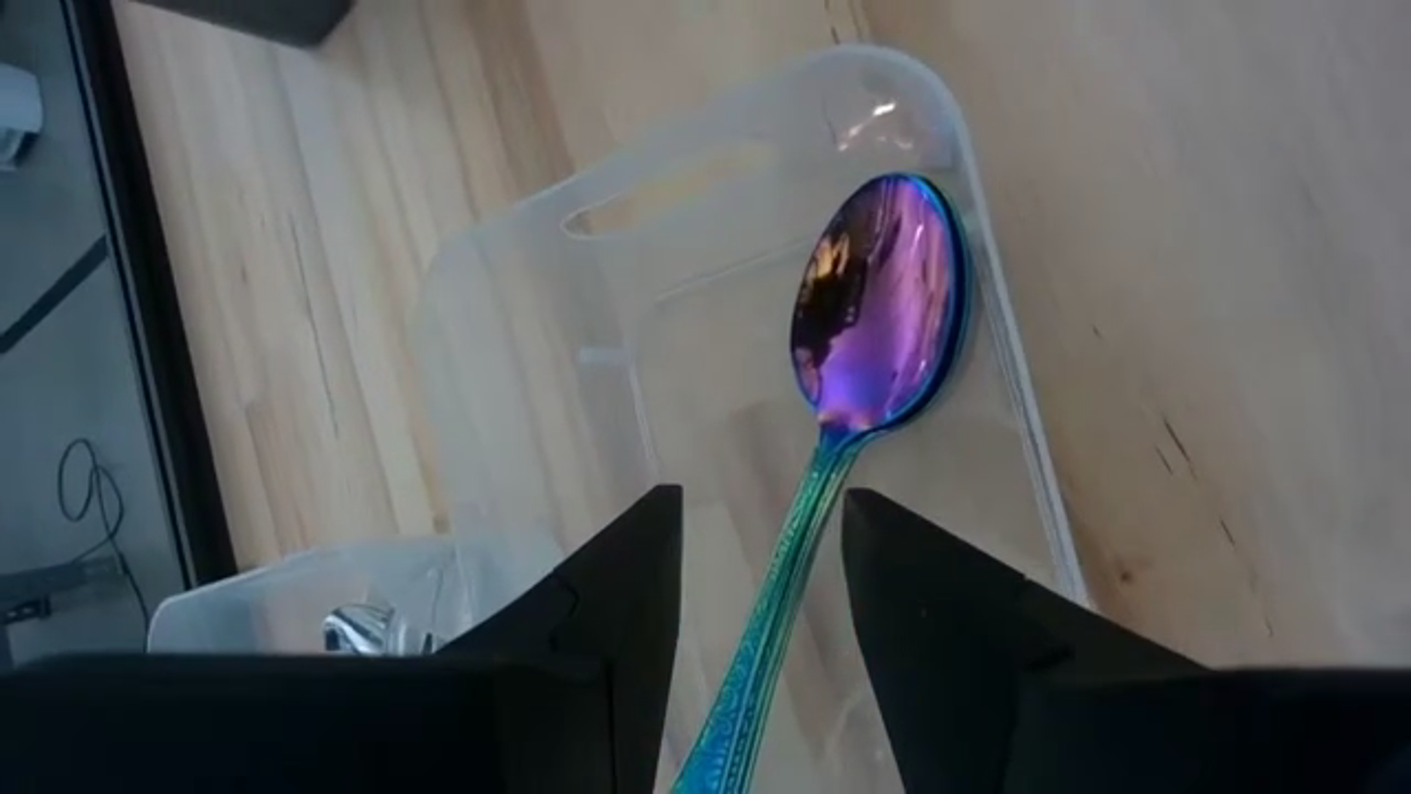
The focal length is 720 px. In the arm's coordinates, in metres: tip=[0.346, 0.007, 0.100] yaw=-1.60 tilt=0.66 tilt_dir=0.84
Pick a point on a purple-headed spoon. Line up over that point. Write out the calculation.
Purple-headed spoon: pixel (869, 298)
Spot straight below the gripper: (939, 492)
Offset right in the image: about -0.010 m
Offset up in the image: about 0.051 m
Image right, in the arm's axes = (cos(yaw), sin(yaw)) = (cos(-1.60), sin(-1.60)) = (-0.029, -1.000)
Image up, in the arm's axes = (-sin(yaw), cos(yaw)) = (1.000, -0.029)
Move = offset right * image right + offset up * image up = -0.010 * (-0.029, -1.000) + 0.051 * (1.000, -0.029) = (0.051, 0.009) m
Goal = tip + move = (0.346, 0.007) + (0.051, 0.009) = (0.397, 0.016) m
Length of the move = sqrt(0.051^2 + 0.009^2) = 0.052 m
Lined up before the move (within 0.02 m)? 0.052 >= 0.02, so no
